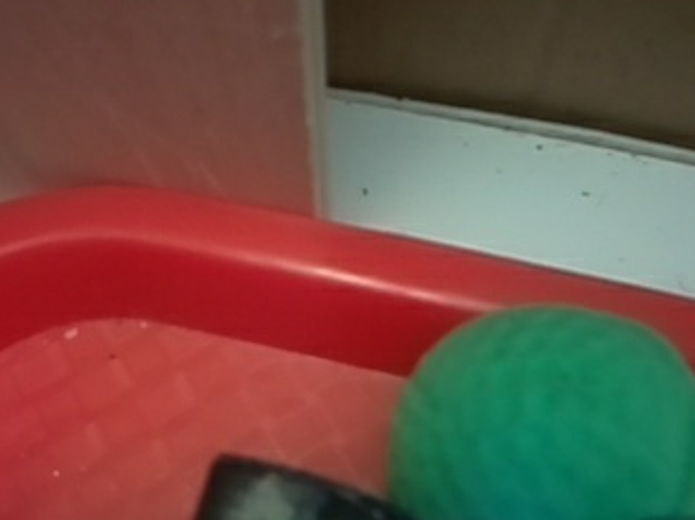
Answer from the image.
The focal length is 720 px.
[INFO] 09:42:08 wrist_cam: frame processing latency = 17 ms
Estimate the camera's range to the spot at 66,267. Round it. Answer: Roughly 12 centimeters.
Depth to the spot at 160,278, please. Round it. Answer: The camera is 12 centimeters from the spot at 160,278.
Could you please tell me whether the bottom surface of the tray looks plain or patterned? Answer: It looks patterned, with a grid of diamond-like shapes.
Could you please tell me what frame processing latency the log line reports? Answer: The log line reports a frame processing latency of 17 ms.
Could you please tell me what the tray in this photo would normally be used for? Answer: Holding or carrying things
From this vantage point, how far off is the green ball at 560,459? Round it. Answer: Estimated at 8 centimeters.
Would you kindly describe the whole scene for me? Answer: A green ball sits in a red tray with a raised, smooth rim. Part of a dark object shows at the bottom edge. Behind the tray are a pinkish panel, a pale strip with small dark specks, and a brownish area above it.
